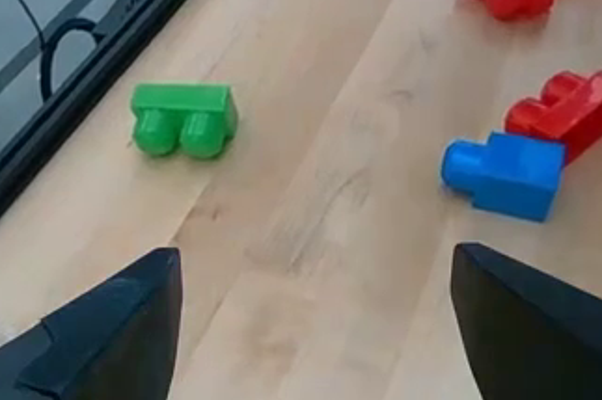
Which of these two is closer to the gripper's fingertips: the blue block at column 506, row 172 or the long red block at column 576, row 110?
the blue block
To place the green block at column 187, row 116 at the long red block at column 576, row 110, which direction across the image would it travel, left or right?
right
